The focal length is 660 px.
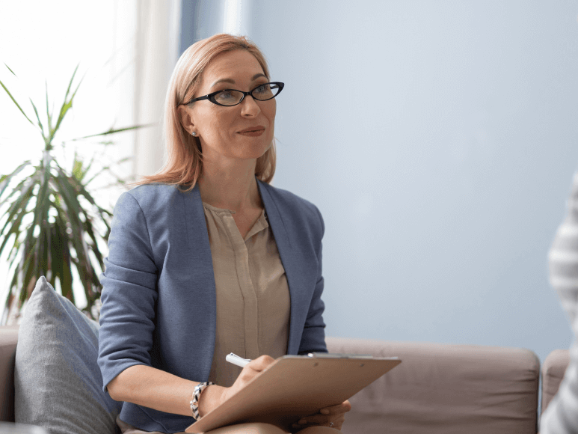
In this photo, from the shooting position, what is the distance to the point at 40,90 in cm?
307

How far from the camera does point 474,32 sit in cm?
317

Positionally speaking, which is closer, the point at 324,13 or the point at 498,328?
the point at 498,328

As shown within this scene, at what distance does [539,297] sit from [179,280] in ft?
6.54

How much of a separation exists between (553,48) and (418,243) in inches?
43.4

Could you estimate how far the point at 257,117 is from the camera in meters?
1.65

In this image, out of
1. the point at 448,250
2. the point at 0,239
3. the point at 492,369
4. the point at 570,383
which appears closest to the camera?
the point at 570,383

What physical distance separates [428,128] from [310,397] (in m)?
2.18

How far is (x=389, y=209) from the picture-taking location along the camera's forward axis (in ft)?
10.9

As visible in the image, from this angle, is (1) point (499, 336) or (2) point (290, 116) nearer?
(1) point (499, 336)

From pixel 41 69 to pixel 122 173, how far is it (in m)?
0.63

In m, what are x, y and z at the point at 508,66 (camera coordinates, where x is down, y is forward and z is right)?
(-0.71, 3.08, 1.04)

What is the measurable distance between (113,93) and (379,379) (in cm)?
208

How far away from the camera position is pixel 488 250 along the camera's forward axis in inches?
121

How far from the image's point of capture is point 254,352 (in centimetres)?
156

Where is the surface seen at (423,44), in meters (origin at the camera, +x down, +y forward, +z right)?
(-0.87, 3.30, 0.68)

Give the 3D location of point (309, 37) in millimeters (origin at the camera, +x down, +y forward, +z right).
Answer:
(-985, 3616, 116)

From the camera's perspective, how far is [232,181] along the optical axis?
1708 millimetres

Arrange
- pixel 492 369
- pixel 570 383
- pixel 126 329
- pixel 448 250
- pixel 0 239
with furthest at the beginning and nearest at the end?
pixel 448 250, pixel 0 239, pixel 492 369, pixel 126 329, pixel 570 383

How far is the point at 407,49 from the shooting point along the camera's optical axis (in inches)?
131

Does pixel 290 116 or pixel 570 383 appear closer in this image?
pixel 570 383

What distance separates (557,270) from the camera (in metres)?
0.68

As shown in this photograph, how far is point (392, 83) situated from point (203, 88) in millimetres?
1911
